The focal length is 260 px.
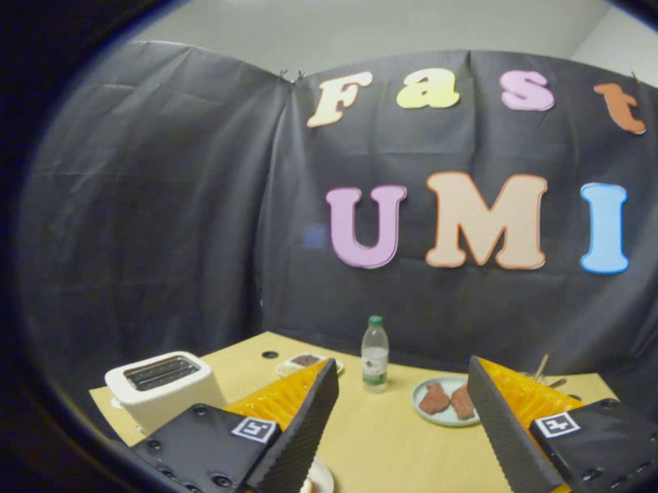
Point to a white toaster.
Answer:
(160, 384)

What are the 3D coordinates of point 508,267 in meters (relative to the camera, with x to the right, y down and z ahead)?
(0.479, 0.061, 0.587)

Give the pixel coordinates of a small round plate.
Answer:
[320, 488]

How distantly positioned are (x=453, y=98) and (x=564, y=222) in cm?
59.3

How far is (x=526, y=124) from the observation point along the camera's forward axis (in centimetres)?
54.8

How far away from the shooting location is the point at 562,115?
47.3cm

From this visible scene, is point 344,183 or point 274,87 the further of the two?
point 274,87

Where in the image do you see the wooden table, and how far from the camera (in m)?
[384,444], 0.339 m

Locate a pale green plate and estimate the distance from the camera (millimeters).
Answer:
(425, 414), 397 millimeters

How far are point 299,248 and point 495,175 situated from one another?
733mm

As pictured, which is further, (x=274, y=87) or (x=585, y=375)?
(x=274, y=87)

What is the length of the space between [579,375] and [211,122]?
167.6cm

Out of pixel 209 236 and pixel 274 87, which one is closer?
pixel 209 236

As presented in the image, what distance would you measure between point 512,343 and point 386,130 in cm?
89.4

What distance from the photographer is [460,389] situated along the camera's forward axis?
0.467 m

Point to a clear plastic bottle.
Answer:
[374,354]

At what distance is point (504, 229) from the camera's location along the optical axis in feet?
1.953

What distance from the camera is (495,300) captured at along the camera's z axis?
60.7cm

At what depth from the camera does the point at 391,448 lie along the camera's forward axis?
32.5 cm

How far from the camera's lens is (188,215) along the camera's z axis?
877 mm

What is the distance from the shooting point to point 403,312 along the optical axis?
76.8cm

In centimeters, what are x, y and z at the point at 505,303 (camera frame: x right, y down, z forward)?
(48.1, 18.1, 58.9)
